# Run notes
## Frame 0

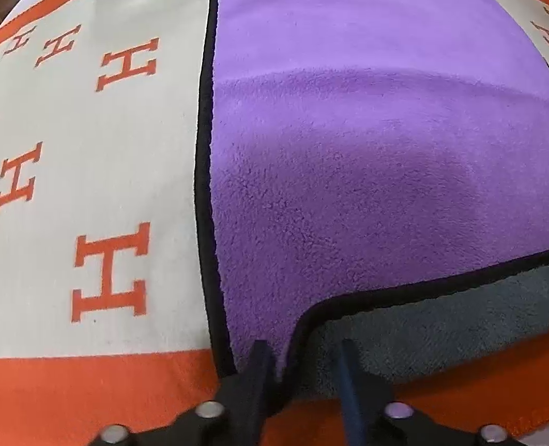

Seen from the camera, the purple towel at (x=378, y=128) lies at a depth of 156mm.
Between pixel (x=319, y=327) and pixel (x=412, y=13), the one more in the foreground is pixel (x=319, y=327).
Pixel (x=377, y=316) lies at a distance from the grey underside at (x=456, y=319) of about 39mm.
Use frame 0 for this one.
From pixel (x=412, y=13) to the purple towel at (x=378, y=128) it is 136mm.
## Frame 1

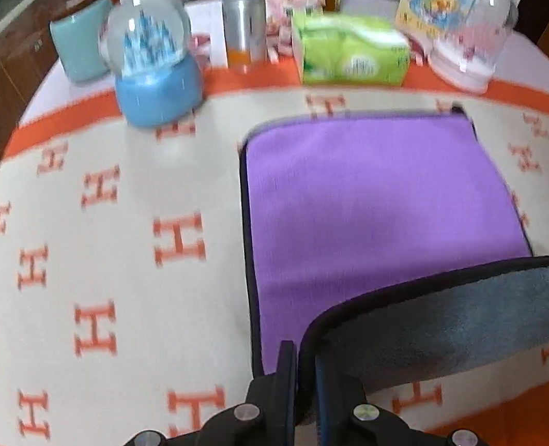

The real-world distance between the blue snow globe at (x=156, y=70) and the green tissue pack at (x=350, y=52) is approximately 214mm.
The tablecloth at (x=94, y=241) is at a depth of 277mm.
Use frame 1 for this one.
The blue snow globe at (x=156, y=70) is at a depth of 286mm.
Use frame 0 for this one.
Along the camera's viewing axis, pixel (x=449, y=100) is 165mm out.
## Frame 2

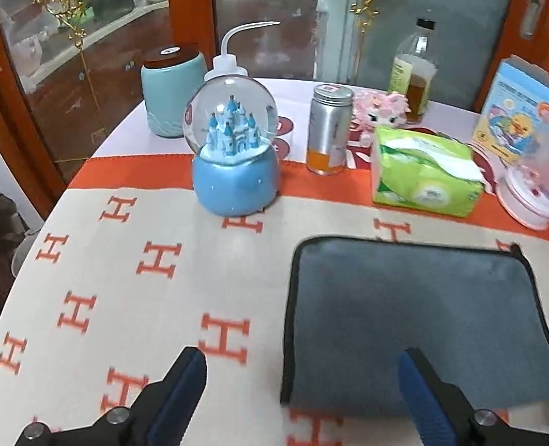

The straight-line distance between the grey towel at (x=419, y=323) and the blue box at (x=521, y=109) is 433mm.
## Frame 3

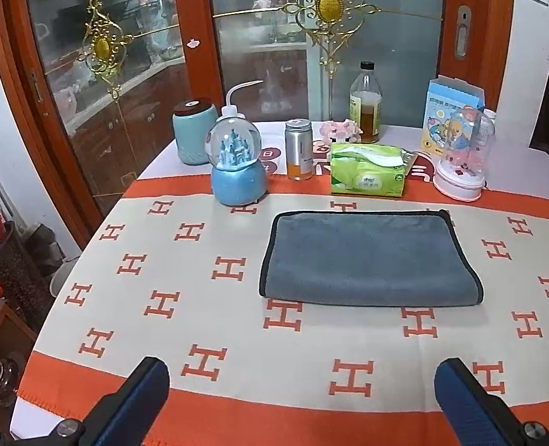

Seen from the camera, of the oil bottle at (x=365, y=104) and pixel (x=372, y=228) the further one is the oil bottle at (x=365, y=104).
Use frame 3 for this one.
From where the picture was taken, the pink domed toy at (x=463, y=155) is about 509mm away.
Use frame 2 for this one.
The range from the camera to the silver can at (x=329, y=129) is 375mm.
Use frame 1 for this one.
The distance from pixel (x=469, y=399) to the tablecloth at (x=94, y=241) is 373mm.
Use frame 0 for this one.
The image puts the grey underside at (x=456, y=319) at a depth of 123mm.
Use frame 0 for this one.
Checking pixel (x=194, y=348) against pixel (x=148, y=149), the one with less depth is pixel (x=194, y=348).
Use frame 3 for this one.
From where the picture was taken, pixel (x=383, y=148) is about 579mm away.
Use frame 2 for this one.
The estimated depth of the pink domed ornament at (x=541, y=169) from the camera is 318mm.
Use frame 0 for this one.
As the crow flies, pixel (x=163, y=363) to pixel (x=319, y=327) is 72mm.
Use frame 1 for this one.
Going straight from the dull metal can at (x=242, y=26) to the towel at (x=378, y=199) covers 265mm.
